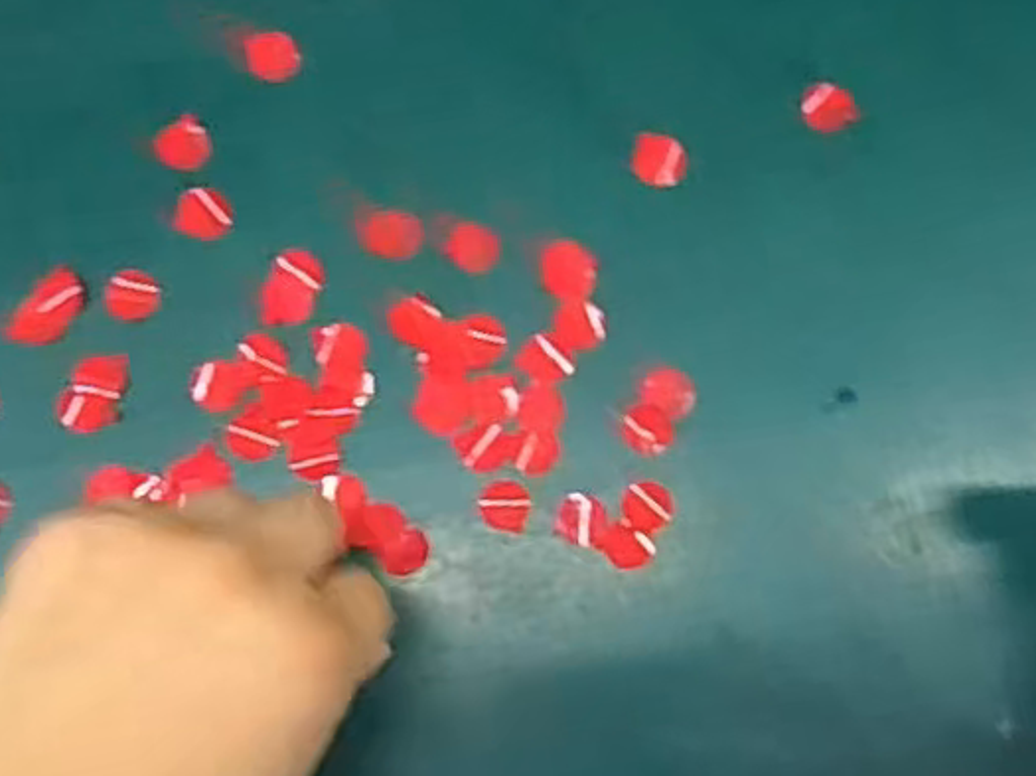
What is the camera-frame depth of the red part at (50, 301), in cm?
40.4
